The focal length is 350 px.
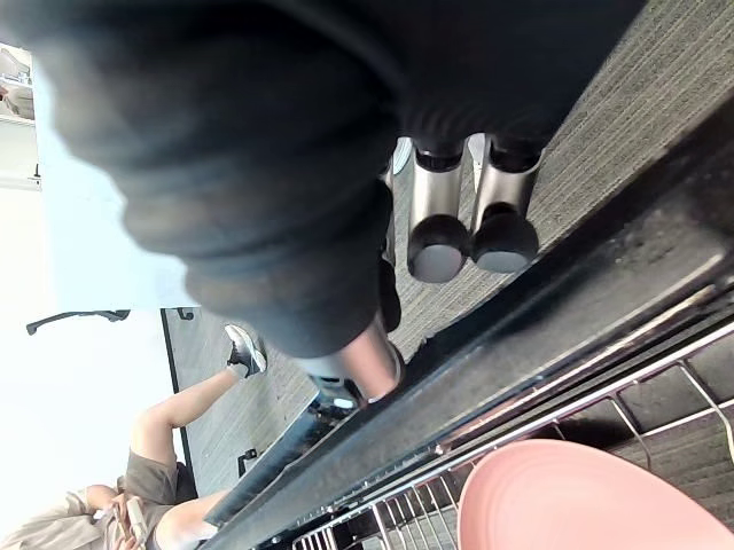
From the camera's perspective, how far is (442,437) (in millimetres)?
120

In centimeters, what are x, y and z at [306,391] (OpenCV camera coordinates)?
(-24.0, 47.4, 161.7)

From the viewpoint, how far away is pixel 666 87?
1.850 ft

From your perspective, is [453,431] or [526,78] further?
[453,431]

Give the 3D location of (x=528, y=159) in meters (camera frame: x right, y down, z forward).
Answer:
(0.049, -0.038, 0.100)

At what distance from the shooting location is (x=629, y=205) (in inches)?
2.73

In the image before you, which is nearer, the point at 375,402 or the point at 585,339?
the point at 585,339

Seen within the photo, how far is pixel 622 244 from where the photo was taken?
7.2 cm

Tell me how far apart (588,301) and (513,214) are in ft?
0.14

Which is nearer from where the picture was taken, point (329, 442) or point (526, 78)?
point (526, 78)

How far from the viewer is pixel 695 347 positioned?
0.12m

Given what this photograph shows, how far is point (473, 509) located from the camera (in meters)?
0.34

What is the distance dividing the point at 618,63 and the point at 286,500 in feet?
2.78

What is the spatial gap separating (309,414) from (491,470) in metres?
0.23

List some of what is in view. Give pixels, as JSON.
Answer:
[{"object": "plate", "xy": [574, 497]}]

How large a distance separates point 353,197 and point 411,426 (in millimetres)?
91

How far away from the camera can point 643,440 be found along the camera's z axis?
0.743 feet

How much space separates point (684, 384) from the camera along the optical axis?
7.62 inches
